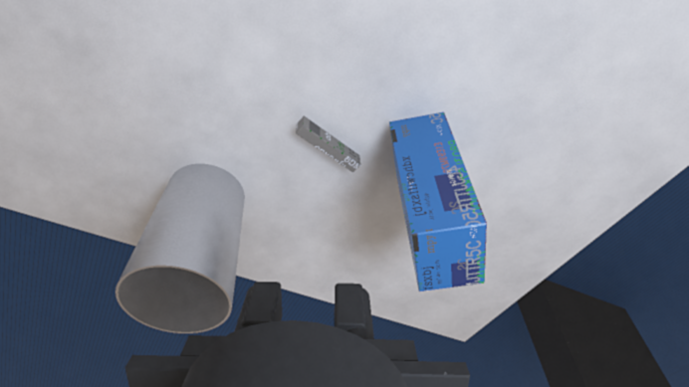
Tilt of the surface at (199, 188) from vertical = 3°
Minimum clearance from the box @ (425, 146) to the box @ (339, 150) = 1.1 inches
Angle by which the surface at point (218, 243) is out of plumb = 3°
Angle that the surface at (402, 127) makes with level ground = 90°
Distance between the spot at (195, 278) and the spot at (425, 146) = 8.5 inches
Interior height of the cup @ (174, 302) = 4.5 inches
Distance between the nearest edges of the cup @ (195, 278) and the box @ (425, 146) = 5.1 inches
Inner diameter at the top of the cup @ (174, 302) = 3.0 inches
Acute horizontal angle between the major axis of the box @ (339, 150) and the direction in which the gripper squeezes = 40°
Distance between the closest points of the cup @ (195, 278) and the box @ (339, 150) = 3.0 inches
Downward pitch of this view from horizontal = 50°
